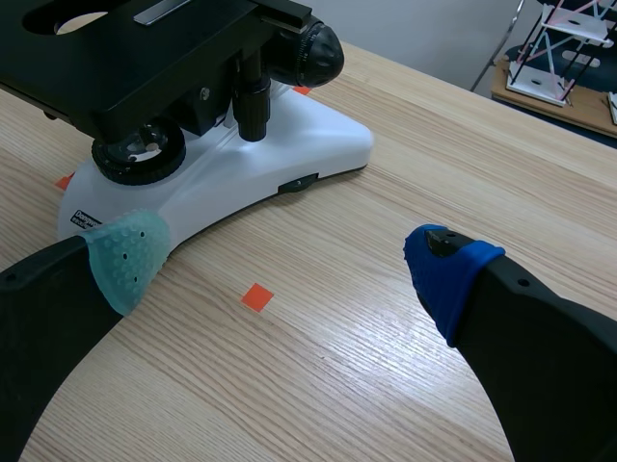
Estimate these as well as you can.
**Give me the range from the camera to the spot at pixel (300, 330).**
11.6 inches

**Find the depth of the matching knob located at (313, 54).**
10.9 inches

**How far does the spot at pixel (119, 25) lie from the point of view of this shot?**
7.1 inches

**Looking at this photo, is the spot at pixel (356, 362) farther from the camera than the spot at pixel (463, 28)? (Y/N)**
N

